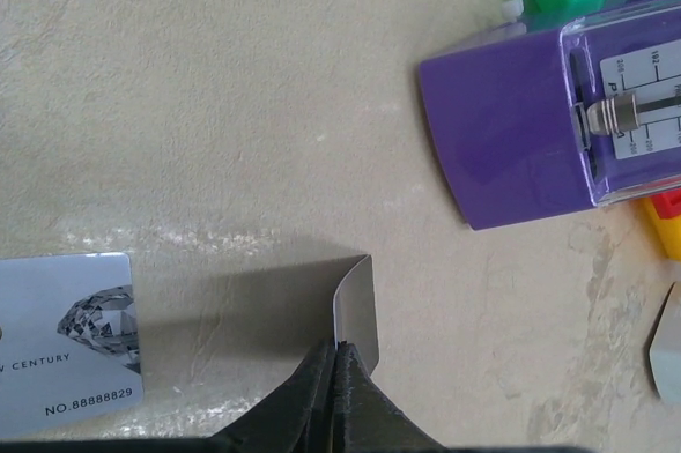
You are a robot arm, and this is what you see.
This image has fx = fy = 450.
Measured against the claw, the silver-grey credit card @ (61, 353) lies left.
